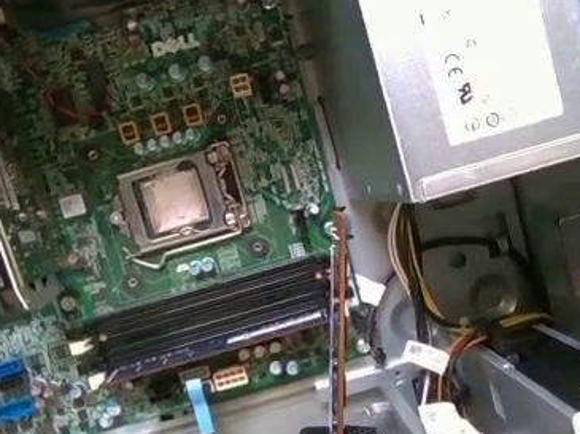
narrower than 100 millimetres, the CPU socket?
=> yes
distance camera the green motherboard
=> 353 millimetres
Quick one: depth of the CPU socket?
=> 354 millimetres
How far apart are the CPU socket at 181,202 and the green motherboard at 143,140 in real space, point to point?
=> 41 millimetres
